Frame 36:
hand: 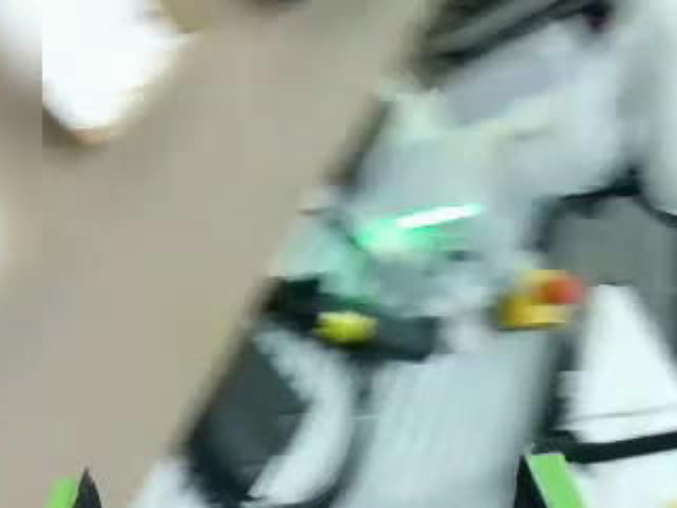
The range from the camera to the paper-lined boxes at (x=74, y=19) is 0.440 meters.
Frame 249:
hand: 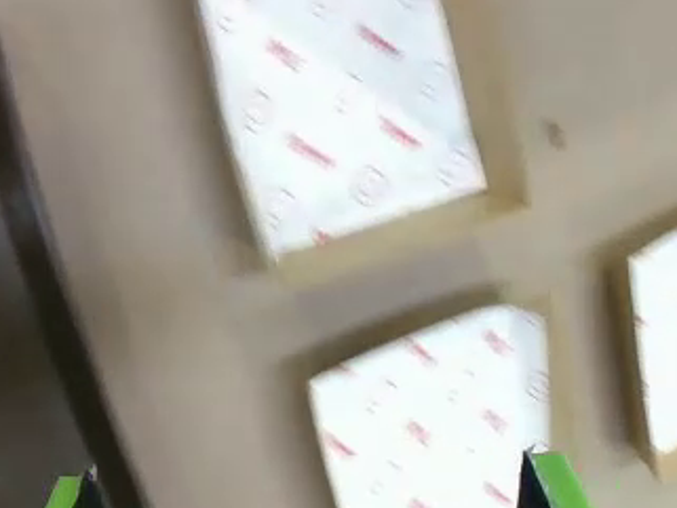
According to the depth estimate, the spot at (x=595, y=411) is 0.431 meters from the camera.
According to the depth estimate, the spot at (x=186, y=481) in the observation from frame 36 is 0.584 meters from the camera.
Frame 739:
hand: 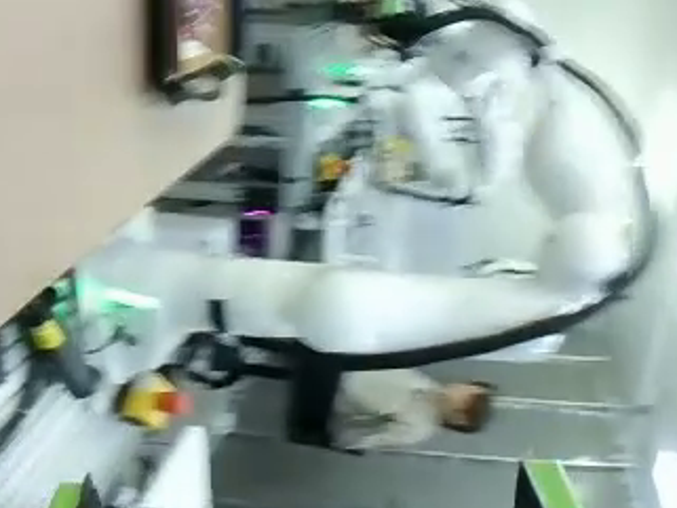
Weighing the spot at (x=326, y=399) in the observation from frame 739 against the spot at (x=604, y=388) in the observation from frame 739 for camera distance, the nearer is the spot at (x=326, y=399) in the observation from frame 739.
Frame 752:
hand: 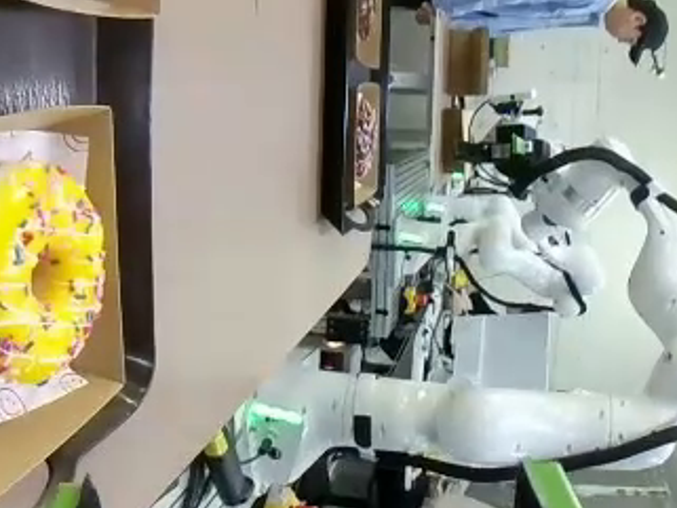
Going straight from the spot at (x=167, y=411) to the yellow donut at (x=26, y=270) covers 0.263 meters.
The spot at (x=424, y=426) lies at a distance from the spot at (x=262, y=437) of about 0.243 meters.
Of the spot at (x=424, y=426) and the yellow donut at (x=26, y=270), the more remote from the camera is the spot at (x=424, y=426).
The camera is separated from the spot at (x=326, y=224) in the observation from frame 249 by 0.350 meters.
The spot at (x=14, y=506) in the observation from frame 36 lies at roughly 0.346 meters from the camera.
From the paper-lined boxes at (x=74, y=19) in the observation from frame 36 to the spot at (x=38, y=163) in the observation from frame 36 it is 0.099 meters.
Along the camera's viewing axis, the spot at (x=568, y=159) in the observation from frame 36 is 0.764 meters out.
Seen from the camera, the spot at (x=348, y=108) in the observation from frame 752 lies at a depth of 0.905 meters.
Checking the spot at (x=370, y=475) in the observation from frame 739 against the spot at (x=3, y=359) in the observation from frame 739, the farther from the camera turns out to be the spot at (x=370, y=475) in the observation from frame 739.
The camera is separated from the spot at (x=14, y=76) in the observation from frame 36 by 0.408 meters.
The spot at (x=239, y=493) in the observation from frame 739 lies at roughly 4.299 meters from the camera.
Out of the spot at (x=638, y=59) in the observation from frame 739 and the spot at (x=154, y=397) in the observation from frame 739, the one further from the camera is the spot at (x=638, y=59) in the observation from frame 739.
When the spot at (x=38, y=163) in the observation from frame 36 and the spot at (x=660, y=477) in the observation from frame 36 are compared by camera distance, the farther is the spot at (x=660, y=477) in the observation from frame 36.
